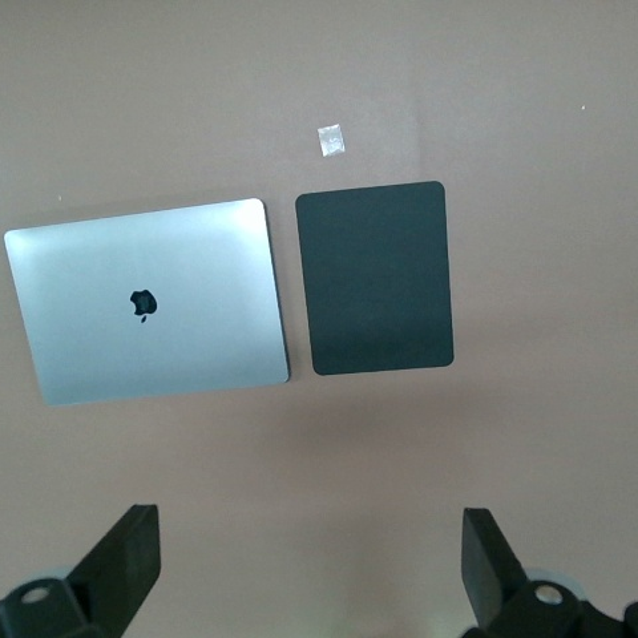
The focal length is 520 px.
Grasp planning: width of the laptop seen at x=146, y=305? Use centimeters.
20.9
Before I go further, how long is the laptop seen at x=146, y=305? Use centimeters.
30.4
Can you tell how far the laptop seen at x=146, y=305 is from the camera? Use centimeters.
59.1
